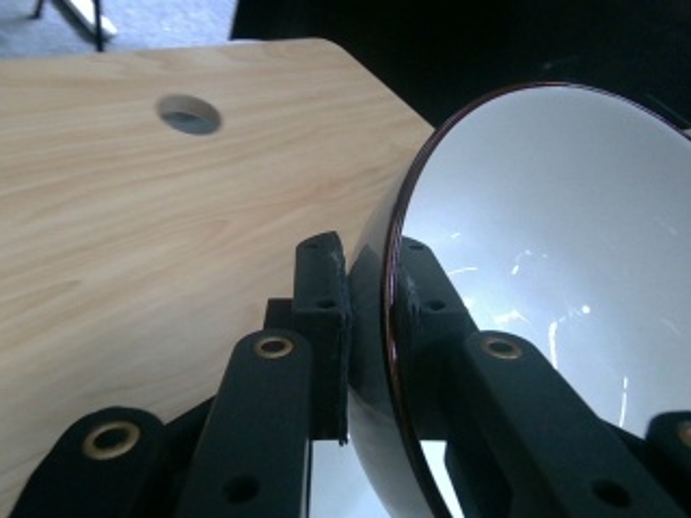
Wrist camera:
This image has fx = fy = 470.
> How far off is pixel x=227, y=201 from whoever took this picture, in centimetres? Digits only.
31.3
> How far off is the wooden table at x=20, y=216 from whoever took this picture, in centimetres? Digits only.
24.1
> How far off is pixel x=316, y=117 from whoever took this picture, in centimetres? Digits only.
42.4
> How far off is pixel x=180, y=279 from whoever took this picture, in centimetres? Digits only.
25.9
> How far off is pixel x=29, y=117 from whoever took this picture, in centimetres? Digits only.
28.6
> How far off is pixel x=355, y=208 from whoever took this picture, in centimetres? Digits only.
36.6
